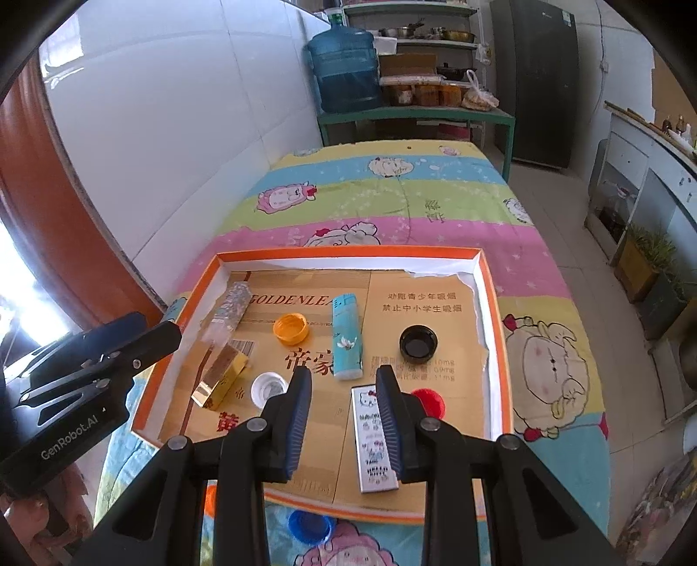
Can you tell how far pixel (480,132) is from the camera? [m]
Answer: 1.579 meters or so.
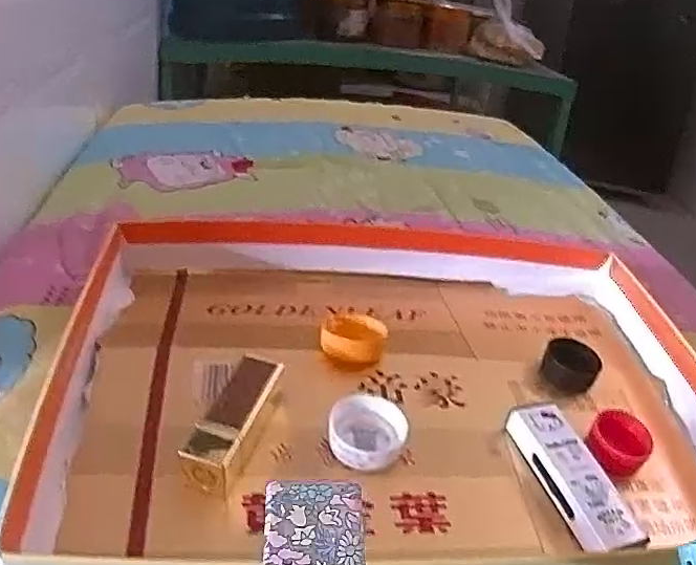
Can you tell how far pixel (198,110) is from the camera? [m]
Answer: 0.721 meters or so.
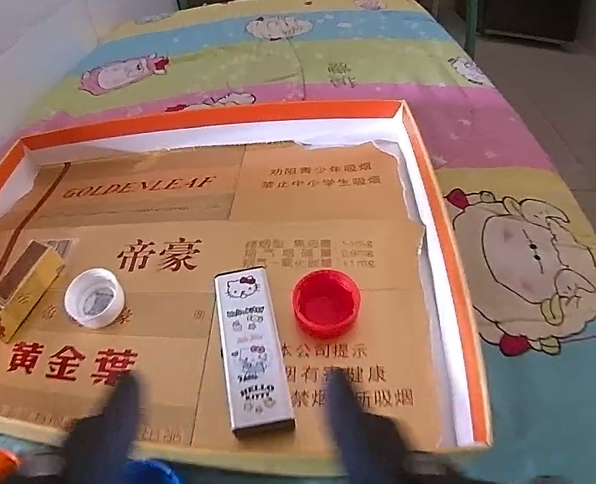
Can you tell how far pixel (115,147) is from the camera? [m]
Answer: 0.310 meters or so.
